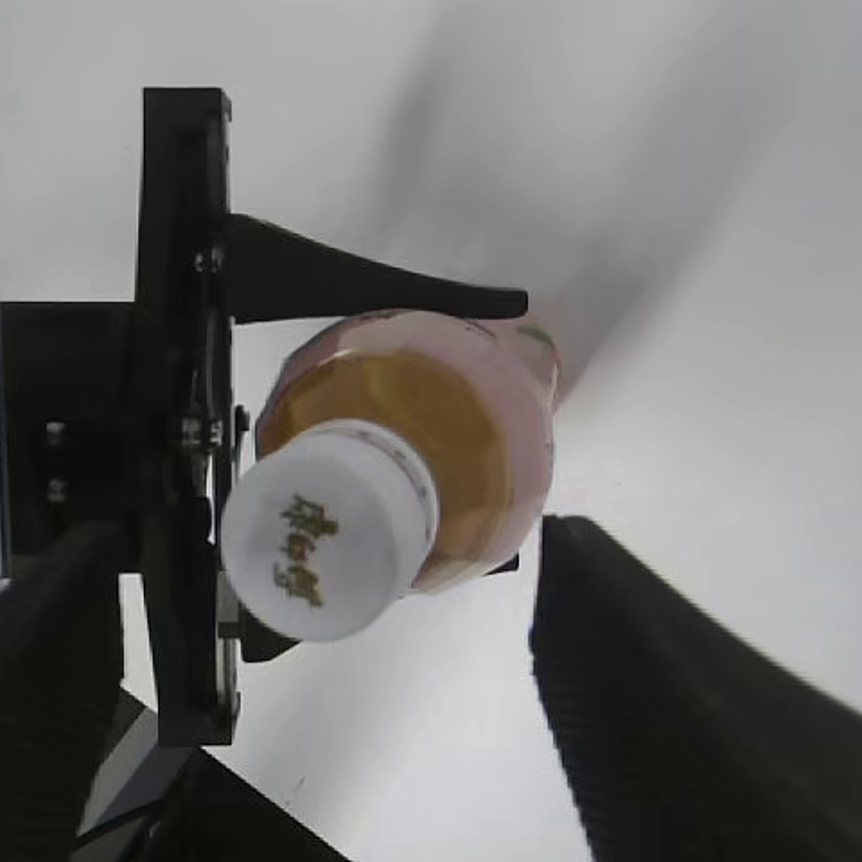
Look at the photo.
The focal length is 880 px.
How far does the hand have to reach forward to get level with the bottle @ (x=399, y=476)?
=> 7 mm from the fingertips.
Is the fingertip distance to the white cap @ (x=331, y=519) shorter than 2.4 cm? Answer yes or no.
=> Yes.
